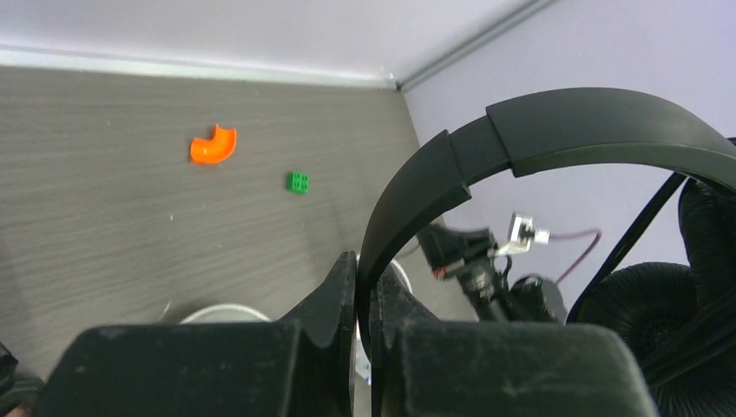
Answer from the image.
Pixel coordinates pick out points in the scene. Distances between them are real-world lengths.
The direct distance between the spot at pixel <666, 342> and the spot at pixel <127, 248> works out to 53 cm.
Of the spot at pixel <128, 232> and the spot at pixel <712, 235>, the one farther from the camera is the spot at pixel <128, 232>.
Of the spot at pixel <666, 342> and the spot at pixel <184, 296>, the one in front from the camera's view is the spot at pixel <666, 342>.
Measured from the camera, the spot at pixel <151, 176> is 51 cm away.
